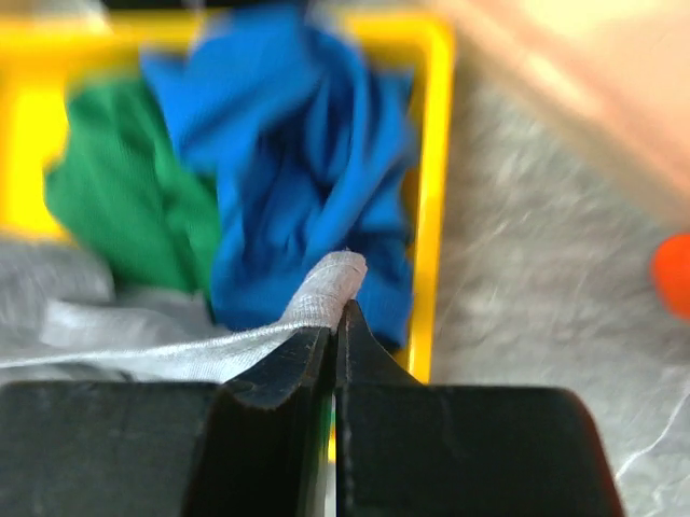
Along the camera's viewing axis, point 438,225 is 22.5 cm out.
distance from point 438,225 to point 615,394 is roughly 16.9 cm
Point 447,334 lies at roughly 28.7 cm from the camera.
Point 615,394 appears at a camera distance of 27.1 cm.
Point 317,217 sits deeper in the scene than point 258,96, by 4.2 cm.
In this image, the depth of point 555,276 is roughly 27.4 cm.
